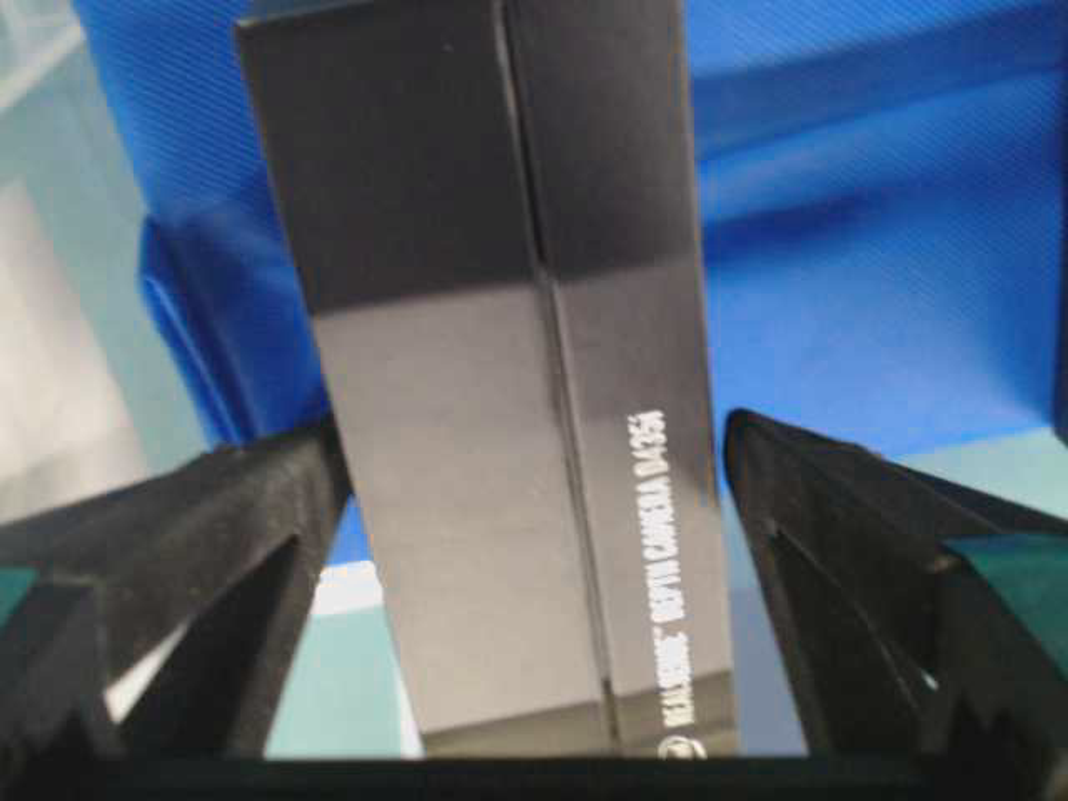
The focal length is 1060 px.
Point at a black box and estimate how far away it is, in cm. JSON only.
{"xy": [503, 384], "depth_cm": 13.9}
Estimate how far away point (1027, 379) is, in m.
0.256
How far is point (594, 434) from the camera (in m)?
0.144
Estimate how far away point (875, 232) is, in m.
0.232
